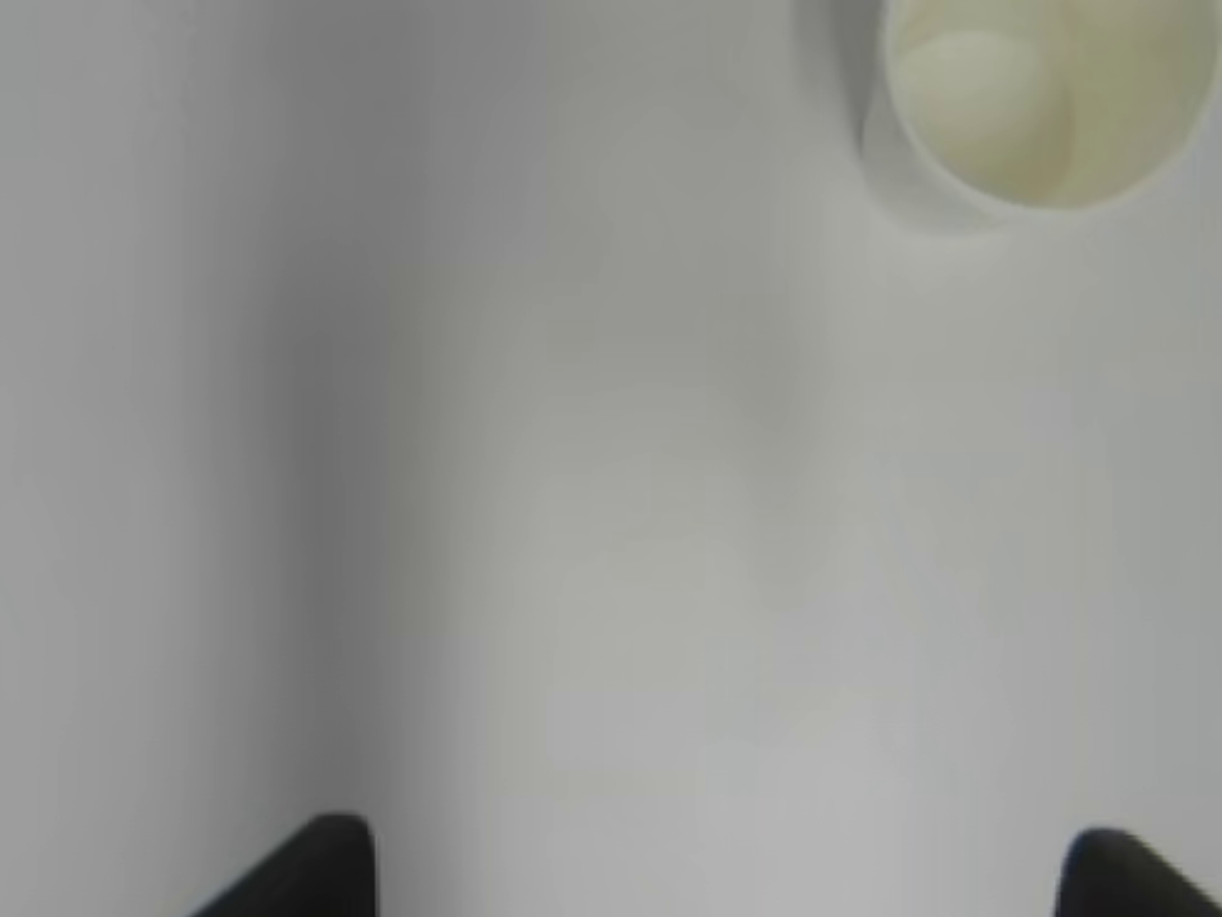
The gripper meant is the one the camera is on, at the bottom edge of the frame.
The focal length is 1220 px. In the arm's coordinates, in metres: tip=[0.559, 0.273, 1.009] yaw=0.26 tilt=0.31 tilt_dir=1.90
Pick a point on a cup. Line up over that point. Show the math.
Cup: pixel (1017, 110)
Where the gripper would land: (736, 620)
Offset right in the image ≈ 0.078 m
Offset up in the image ≈ 0.146 m
Image right, in the arm's axes = (cos(yaw), sin(yaw)) = (cos(0.26), sin(0.26)) = (0.966, 0.257)
Image up, in the arm's axes = (-sin(yaw), cos(yaw)) = (-0.257, 0.966)
Move = offset right * image right + offset up * image up = 0.078 * (0.966, 0.257) + 0.146 * (-0.257, 0.966) = (0.038, 0.161) m
New position = tip + move = (0.559, 0.273) + (0.038, 0.161) = (0.597, 0.434) m
Distance to move = sqrt(0.038^2 + 0.161^2) = 0.165 m
Lined up already (within 0.02 m)? 0.165 >= 0.02, so no
